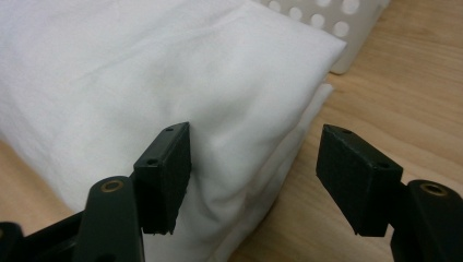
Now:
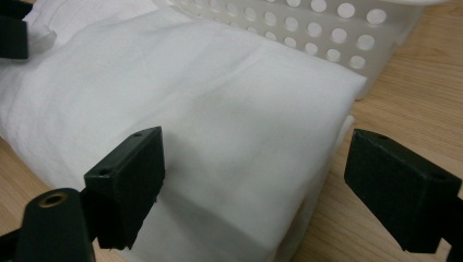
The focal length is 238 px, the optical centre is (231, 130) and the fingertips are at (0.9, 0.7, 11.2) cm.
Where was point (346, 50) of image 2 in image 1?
[331, 16]
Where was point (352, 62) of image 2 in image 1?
[335, 30]
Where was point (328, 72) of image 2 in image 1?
[308, 35]
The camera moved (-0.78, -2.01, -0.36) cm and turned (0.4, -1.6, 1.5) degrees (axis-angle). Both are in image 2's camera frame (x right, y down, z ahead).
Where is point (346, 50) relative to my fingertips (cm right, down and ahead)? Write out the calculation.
Same point in image 1: (331, 16)
Lens distortion: small
Corrected for the turn = (331, 16) rotated by (-0.4, 1.6, -1.5) degrees = (336, 14)
Shift in y = 14 − 50 = -36 px
Pixels from centre = 14 − 130 = -116 px
Depth = (focal length × move down − pixels from centre × move ahead) ÷ shift = (238 × (-2.01) − (-116) × (-0.36)) ÷ (-36) = (-478.38 − 41.76) ÷ (-36) = -520.14 ÷ (-36) = 14.4 cm
Right of the camera = (x − centre x) × depth ÷ focal length = (346 − 231) × 14.4 ÷ 238 = 7.0 cm
Down from the camera = (y − centre y) × depth ÷ focal length = (50 − 130) × 14.4 ÷ 238 = -4.8 cm
Offset = (right, down, depth) − fingertips = (7.0, -4.8, 14.4) − (0.9, 0.7, 11.2) = (6.1, -5.5, 3.2) cm
Between the fingers? no
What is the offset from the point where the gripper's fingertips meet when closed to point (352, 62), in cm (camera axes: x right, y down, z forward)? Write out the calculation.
Same point in image 1: (335, 30)
Lens distortion: small
Corrected for the turn = (335, 30) rotated by (-0.4, 1.6, -1.5) degrees = (340, 28)
Shift in y = 28 − 62 = -34 px
Pixels from centre = 28 − 130 = -102 px
Depth = (focal length × move down − pixels from centre × move ahead) ÷ shift = (238 × (-2.01) − (-102) × (-0.36)) ÷ (-34) = (-478.38 − 36.72) ÷ (-34) = -515.1 ÷ (-34) = 15.2 cm
Right of the camera = (x − centre x) × depth ÷ focal length = (352 − 231) × 15.2 ÷ 238 = 7.7 cm
Down from the camera = (y − centre y) × depth ÷ focal length = (62 − 130) × 15.2 ÷ 238 = -4.3 cm
Offset = (right, down, depth) − fingertips = (7.7, -4.3, 15.2) − (0.9, 0.7, 11.2) = (6.8, -5.0, 4.0) cm
Between the fingers? no
